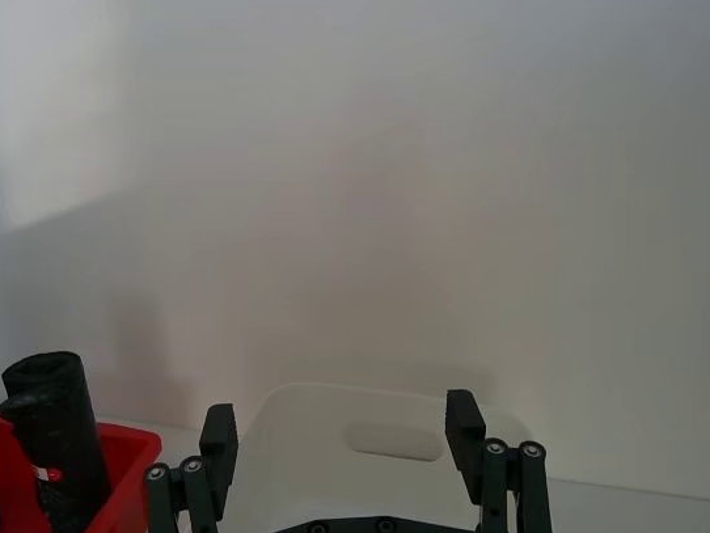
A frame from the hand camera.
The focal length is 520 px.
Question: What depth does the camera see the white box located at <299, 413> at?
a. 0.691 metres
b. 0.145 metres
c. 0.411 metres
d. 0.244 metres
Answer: c

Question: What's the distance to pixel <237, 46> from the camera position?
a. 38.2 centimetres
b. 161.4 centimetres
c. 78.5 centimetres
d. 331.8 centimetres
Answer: a

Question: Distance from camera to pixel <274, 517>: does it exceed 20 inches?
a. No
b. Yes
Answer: a

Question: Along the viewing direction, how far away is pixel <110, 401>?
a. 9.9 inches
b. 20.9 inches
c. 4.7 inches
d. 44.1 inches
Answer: b

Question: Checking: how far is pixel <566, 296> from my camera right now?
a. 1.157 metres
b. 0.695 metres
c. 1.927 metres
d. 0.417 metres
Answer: d

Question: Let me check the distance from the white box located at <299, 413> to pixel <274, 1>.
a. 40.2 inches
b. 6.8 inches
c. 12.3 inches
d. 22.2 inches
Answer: c

